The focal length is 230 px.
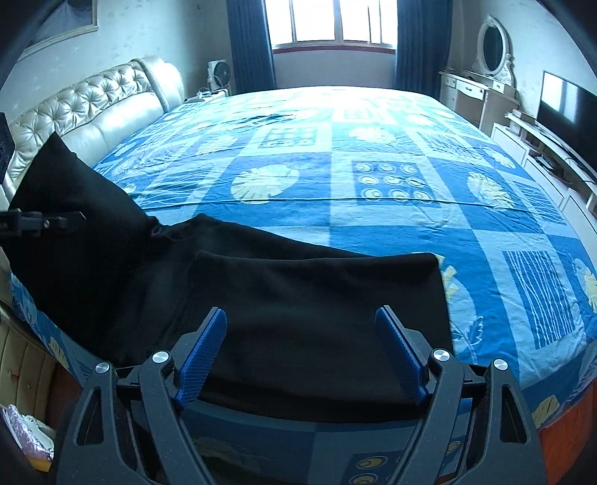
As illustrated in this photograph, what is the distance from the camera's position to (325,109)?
77.5 centimetres

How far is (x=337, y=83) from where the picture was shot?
2.378 meters

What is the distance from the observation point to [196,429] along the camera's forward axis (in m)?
0.150

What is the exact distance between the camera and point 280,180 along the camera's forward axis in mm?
406

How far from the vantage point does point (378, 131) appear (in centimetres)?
57.3

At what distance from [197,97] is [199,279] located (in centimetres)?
203.8

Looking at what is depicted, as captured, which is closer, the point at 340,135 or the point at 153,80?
the point at 340,135

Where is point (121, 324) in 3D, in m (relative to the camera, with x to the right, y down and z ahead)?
(-0.219, 0.090, 0.202)

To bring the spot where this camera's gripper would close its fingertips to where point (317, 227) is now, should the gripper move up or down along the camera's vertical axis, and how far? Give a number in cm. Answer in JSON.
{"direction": "up", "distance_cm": 6.8}

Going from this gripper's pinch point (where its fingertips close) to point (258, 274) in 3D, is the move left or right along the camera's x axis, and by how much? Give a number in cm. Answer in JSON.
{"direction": "left", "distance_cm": 4.6}

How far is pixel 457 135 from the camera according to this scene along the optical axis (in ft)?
1.923

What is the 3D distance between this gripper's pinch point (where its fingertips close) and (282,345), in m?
0.070

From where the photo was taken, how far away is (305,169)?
42.7 centimetres

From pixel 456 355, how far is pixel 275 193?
352mm

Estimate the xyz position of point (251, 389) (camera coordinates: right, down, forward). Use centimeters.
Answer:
(-4.2, 11.7, 16.3)

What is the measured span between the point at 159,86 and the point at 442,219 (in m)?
1.902

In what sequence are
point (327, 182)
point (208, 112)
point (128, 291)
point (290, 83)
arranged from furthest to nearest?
point (290, 83)
point (208, 112)
point (327, 182)
point (128, 291)

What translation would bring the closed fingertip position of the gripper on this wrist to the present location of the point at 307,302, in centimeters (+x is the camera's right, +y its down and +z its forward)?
(0.4, 1.2, 7.7)

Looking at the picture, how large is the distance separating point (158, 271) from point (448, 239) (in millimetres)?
399

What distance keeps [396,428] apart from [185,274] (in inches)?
10.99

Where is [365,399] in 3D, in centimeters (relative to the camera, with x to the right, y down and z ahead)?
(5.0, 11.6, 14.5)

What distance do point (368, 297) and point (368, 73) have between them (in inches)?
125.32

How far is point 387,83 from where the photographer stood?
7.417 feet

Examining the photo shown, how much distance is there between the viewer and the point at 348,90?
3.618 feet

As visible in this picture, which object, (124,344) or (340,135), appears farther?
(340,135)

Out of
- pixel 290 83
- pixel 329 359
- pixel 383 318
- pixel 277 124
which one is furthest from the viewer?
pixel 290 83

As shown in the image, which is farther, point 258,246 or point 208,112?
point 208,112
